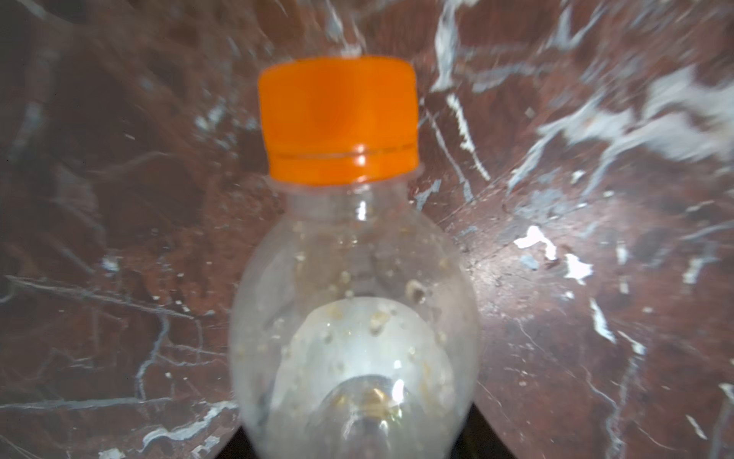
distance the surface at <643, 179> to the surface at <166, 377>:
28.1 centimetres
more remote of the surface at <218, 368> and the surface at <59, 18>:
The surface at <218, 368>
the surface at <637, 313> distance from the surface at <59, 18>:
28.7 centimetres
the surface at <166, 377> distance to camera:
17.8 centimetres
